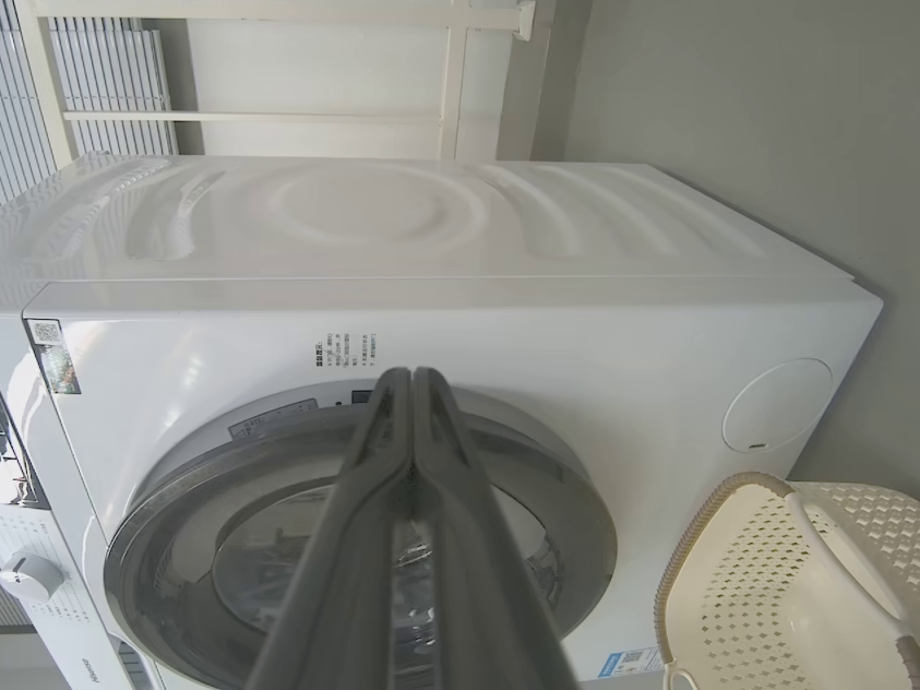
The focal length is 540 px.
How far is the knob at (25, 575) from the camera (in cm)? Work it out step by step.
Actual size ≈ 5.6 cm
Opposite edges: (4, 564), (54, 590)
Size in pixels = √((54 − 4)² + (590 − 564)²) = 56 px
Depth = focal length × actual size ÷ size in pixels = 540 × 5.6 ÷ 56 = 54.0 cm
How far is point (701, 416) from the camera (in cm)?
48.1
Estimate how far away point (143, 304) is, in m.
0.421
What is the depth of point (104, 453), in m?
0.466
